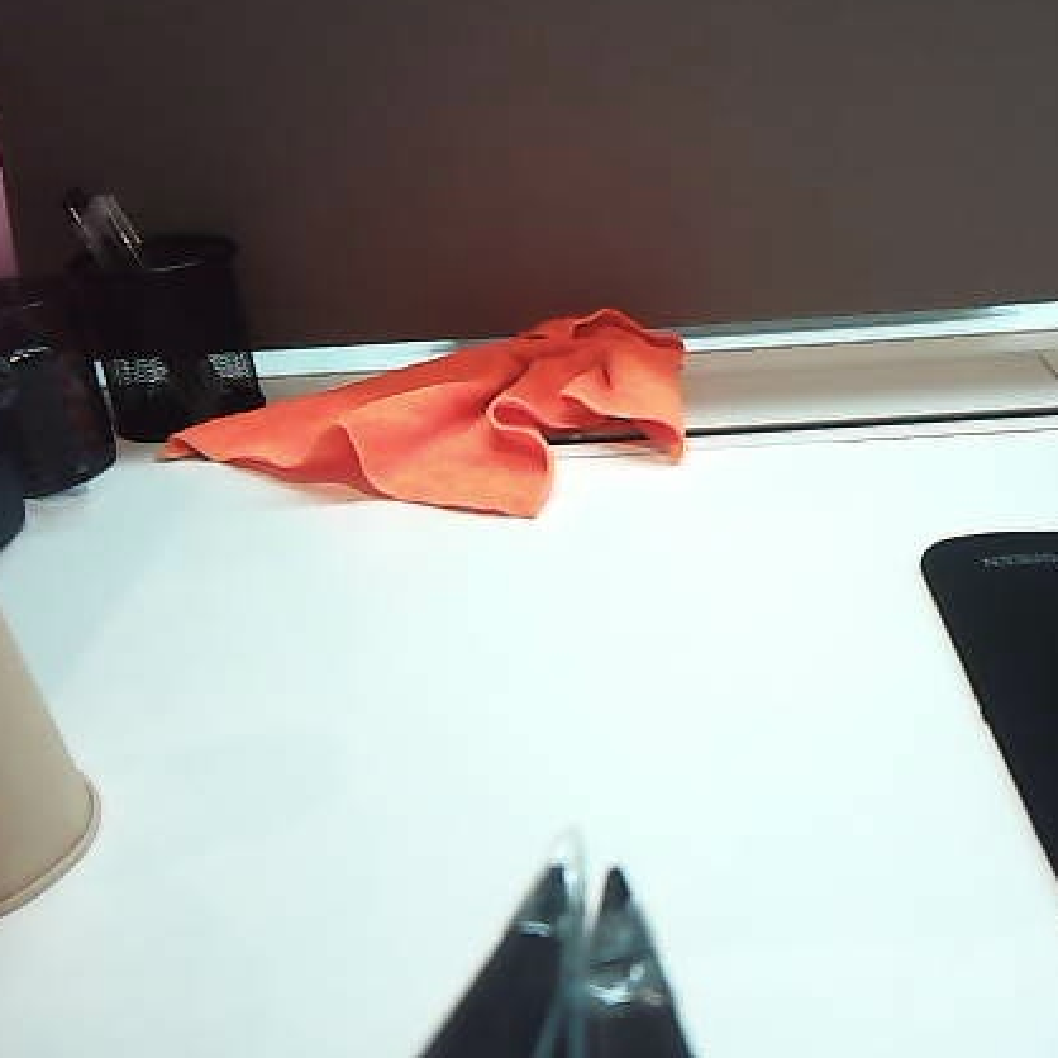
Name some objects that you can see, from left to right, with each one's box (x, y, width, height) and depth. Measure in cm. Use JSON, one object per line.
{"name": "pen", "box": [61, 187, 63, 84], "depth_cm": 63.3}
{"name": "black mesh pen holder", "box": [73, 235, 190, 208], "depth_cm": 62.7}
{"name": "pen", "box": [84, 195, 63, 73], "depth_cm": 63.6}
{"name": "orange cloth", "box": [165, 309, 518, 207], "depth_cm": 60.0}

